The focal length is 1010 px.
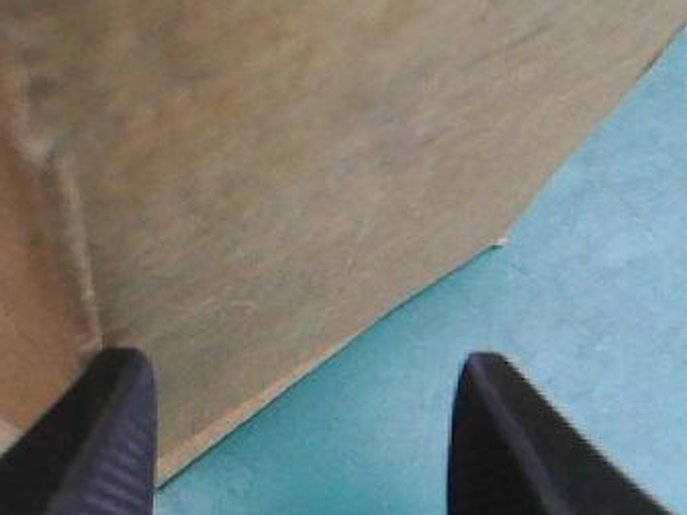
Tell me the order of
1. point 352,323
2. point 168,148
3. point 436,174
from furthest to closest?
1. point 352,323
2. point 436,174
3. point 168,148

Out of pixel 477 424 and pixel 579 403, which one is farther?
pixel 579 403

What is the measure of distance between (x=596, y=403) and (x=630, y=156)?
0.192 ft

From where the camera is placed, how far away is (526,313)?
0.23 meters

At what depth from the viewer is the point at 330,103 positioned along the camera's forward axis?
10.3 cm

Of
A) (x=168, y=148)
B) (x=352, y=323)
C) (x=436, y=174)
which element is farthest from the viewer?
(x=352, y=323)

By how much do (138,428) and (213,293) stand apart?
0.079 feet

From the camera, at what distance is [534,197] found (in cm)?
24.1

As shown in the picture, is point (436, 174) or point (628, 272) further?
point (628, 272)

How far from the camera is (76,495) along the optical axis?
87 mm

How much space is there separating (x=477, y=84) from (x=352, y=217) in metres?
0.03

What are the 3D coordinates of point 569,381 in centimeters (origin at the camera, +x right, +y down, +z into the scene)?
(5.0, 2.7, 23.2)

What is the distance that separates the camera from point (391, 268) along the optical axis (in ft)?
0.61

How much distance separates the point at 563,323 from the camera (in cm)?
23.4

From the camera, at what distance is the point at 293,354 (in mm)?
193

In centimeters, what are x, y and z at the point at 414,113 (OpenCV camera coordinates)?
(0.9, -1.8, 12.2)

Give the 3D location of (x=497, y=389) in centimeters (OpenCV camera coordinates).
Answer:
(1.6, 1.4, 11.0)

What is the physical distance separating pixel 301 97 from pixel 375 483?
0.14 m

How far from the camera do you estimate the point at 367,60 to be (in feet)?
0.33

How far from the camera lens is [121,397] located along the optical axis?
0.10 meters

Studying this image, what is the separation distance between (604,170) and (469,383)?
143 millimetres

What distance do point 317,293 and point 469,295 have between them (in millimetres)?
79

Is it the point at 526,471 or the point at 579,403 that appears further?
the point at 579,403
